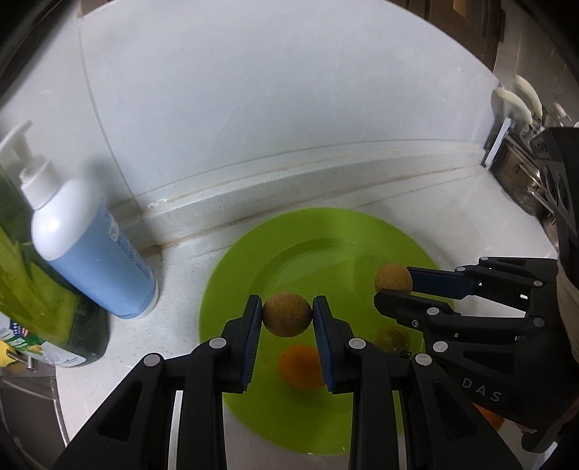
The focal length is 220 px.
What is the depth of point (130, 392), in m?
0.05
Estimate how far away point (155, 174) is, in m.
0.17
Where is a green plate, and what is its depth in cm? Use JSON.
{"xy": [310, 253], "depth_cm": 20.9}
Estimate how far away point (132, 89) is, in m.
0.10
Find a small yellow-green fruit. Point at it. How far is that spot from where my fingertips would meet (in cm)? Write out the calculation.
Where the fingertips would meet: at (286, 303), depth ≈ 13.1 cm
Small yellow-green fruit: at (286, 313), depth ≈ 11.0 cm
Ahead = object depth - fingertip depth = 11.0 - 13.1 = -2.1 cm
Right of the fingertips ≈ 0.0 cm
Down from the fingertips ≈ 0.0 cm
Straight-line distance = √(ahead² + right² + down²) = √((-2.1)² + 0.0² + 0.0²) = 2.1 cm
